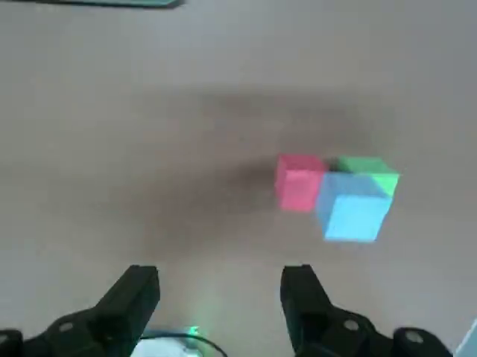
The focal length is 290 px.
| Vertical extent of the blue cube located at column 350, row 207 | 11.9 centimeters |
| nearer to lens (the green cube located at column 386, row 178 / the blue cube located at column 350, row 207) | the blue cube |
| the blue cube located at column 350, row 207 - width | 8.5 centimeters |
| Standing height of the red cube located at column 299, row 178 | 6.0 centimeters |
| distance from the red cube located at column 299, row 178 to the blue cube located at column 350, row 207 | 7.6 centimeters |
